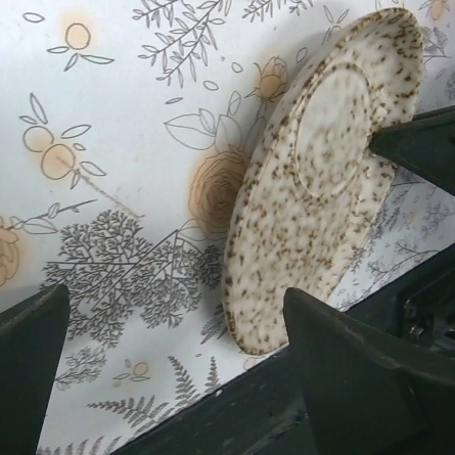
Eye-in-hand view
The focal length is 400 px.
Moving forward 6 inches along where it's aimed, does the hand stay short of the beige speckled round plate @ (313,191)?
no
Looking down from my wrist, is the beige speckled round plate @ (313,191) off to my left?
no
